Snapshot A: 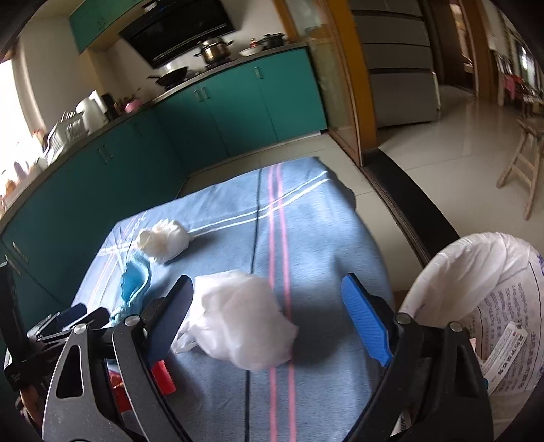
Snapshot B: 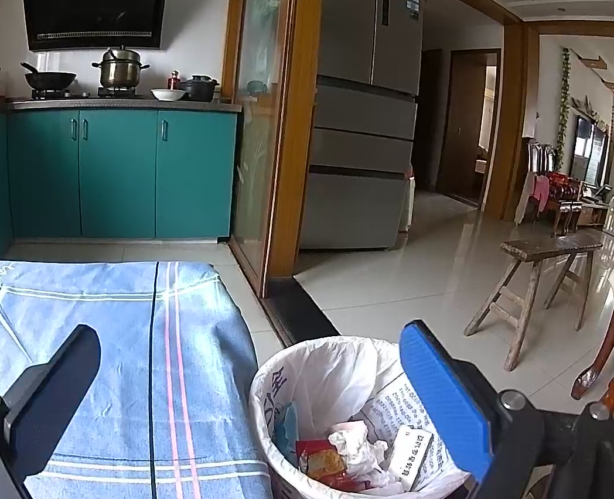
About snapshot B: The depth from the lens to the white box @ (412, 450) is 41.2 cm.
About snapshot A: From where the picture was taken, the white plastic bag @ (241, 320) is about 11.5 cm away.
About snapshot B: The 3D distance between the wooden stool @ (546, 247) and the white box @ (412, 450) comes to 114.4 cm.
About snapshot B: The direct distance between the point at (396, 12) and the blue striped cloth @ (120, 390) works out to 219.6 cm.
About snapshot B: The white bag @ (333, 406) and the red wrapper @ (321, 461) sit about 11.6 cm from each other.
